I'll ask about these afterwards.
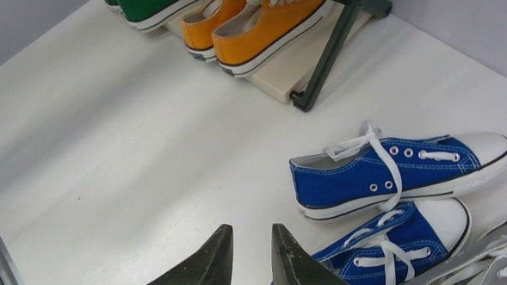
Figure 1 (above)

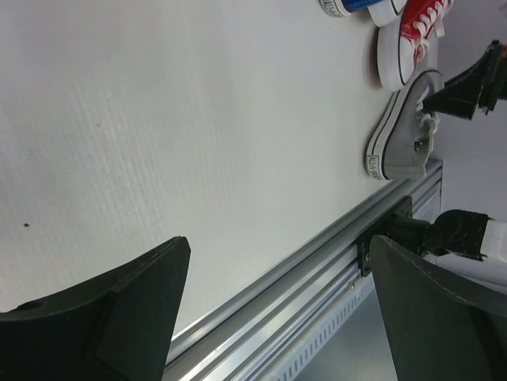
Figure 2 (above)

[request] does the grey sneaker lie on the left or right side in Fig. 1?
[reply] right
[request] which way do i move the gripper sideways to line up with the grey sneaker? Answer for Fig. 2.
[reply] right
